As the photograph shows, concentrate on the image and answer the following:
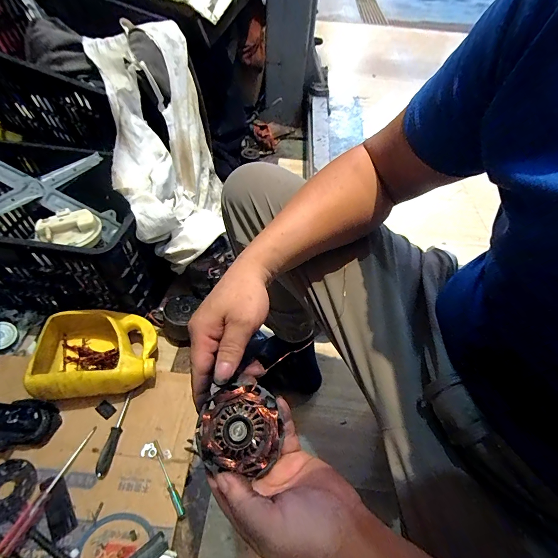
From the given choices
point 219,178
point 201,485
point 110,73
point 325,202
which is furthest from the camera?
point 219,178

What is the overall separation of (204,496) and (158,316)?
1.288ft

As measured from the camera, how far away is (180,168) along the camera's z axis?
86.0cm

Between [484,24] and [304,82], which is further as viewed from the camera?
[304,82]

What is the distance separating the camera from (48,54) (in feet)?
2.465

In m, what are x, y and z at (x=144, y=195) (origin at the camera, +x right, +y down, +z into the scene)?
(-0.298, -0.184, 0.668)

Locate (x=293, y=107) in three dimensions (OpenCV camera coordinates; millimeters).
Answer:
(74, -860, 1516)

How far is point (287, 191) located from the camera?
16.27 inches

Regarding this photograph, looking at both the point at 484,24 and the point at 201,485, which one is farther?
the point at 201,485

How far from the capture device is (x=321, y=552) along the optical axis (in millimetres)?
200

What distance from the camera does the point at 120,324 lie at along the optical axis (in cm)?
67.2

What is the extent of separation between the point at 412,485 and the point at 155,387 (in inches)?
21.75

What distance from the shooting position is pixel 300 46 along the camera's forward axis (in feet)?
4.335

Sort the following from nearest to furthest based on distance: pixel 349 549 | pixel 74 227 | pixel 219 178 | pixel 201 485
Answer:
1. pixel 349 549
2. pixel 201 485
3. pixel 74 227
4. pixel 219 178

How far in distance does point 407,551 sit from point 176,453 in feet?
1.640

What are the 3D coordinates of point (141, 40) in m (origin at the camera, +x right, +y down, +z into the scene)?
(-0.340, -0.589, 0.746)

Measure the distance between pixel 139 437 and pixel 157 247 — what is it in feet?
1.377

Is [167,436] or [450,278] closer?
[450,278]

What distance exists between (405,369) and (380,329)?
0.171 feet

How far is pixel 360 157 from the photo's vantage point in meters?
0.362

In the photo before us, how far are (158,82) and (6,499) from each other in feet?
3.099

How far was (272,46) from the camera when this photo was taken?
1.295 meters

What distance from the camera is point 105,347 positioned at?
72.1 cm
